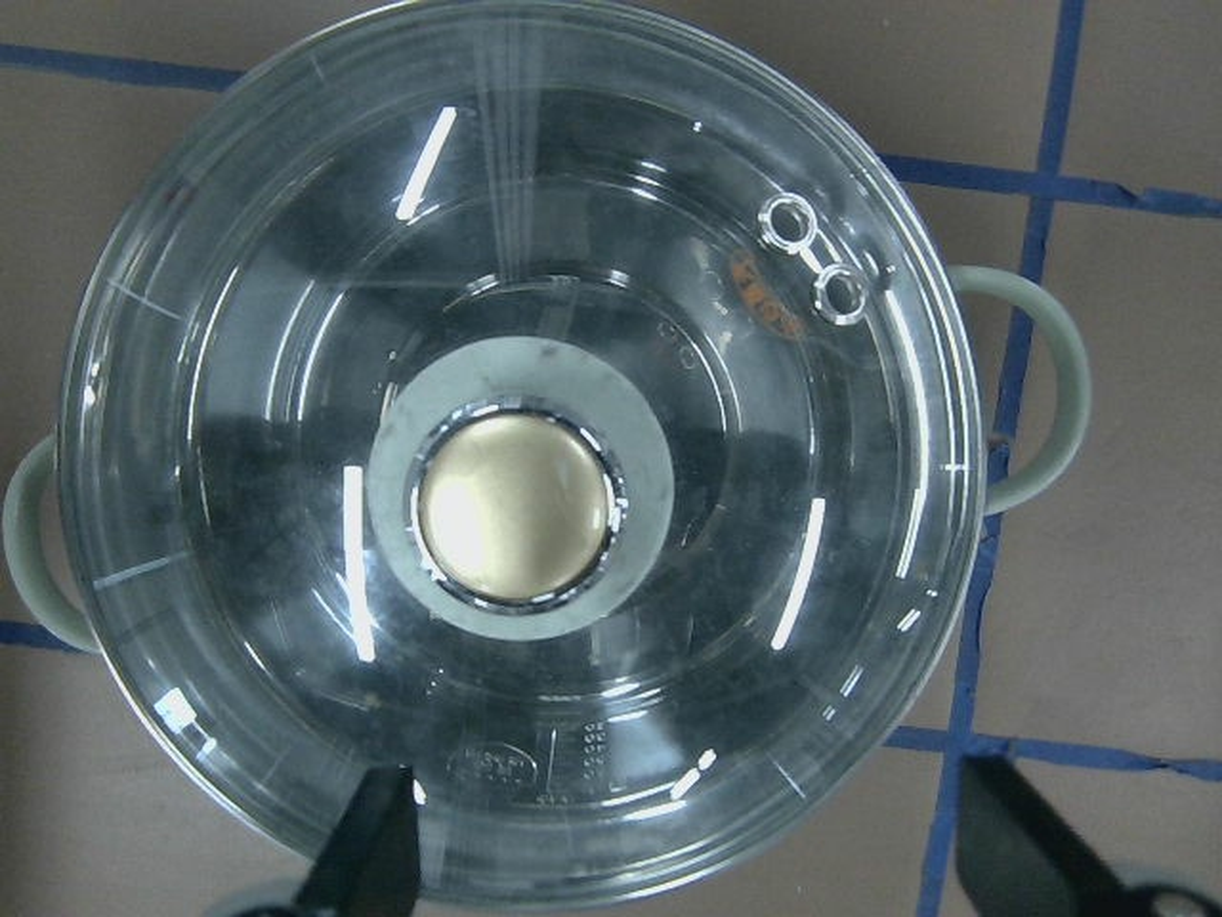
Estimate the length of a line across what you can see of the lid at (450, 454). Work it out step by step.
Real size ≈ 24.2 cm
Endpoints: (62, 465), (978, 440)
Size in the image = √((978 − 62)² + (465 − 440)²) = 916 px
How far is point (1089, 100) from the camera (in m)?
0.36
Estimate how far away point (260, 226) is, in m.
0.24
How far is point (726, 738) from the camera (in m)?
0.26
